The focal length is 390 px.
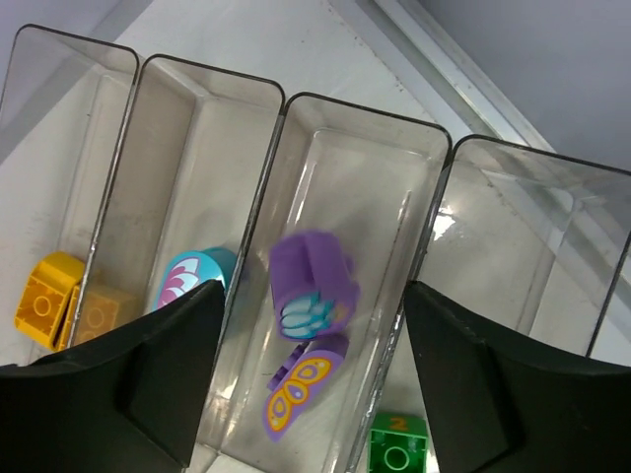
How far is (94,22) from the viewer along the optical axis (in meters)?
0.276

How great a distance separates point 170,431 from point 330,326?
10.7 cm

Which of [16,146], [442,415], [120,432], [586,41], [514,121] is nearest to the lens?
[120,432]

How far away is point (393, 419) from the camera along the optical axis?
22.4 centimetres

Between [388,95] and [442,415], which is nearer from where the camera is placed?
[442,415]

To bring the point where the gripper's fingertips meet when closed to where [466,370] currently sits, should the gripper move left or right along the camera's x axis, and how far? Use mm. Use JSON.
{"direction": "right", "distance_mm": 35}

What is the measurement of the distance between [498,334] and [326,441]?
0.189 meters

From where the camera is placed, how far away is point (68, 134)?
27.2 centimetres

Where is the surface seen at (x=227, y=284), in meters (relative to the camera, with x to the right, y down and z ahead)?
(-0.047, 0.028, 0.216)

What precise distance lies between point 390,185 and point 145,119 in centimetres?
14.2

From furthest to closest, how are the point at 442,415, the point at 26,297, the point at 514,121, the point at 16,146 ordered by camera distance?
the point at 16,146 > the point at 26,297 > the point at 514,121 > the point at 442,415

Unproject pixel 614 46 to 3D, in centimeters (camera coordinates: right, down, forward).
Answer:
(12.3, -7.6, 15.6)

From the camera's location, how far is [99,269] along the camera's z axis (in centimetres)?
20.7

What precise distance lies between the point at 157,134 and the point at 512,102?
0.201 meters

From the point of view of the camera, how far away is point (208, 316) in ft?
0.434

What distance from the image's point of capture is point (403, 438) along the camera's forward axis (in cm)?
21.2

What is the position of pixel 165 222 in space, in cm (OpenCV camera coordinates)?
(-9.7, -0.8, 25.7)

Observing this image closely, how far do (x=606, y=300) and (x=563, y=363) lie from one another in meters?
0.117

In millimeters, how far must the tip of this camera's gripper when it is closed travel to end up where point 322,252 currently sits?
47

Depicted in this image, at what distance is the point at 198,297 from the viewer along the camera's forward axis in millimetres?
124

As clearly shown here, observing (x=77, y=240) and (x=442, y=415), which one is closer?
(x=442, y=415)

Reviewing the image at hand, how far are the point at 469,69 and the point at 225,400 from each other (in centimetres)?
25.2

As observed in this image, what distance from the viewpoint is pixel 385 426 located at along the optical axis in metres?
0.216

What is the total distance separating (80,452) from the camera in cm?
6.4

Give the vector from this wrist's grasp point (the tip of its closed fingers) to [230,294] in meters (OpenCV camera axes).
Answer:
(-0.039, 0.008, 0.037)

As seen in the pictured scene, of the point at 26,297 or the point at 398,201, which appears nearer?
the point at 398,201

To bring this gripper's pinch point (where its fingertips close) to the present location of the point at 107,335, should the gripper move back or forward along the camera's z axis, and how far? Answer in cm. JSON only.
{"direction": "back", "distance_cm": 5.7}
